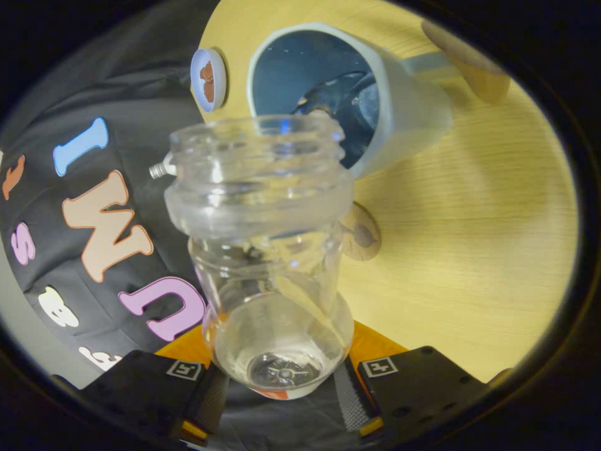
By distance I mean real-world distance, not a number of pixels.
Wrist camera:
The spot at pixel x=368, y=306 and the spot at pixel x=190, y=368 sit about 31 cm from each other.
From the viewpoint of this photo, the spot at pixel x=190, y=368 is 5 cm away.
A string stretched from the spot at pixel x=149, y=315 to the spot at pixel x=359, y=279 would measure 73 cm.
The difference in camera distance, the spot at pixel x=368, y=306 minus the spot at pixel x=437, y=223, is 16 cm.
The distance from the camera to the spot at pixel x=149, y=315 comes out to 52 cm.
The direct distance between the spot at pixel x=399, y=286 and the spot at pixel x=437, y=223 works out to 12 cm.
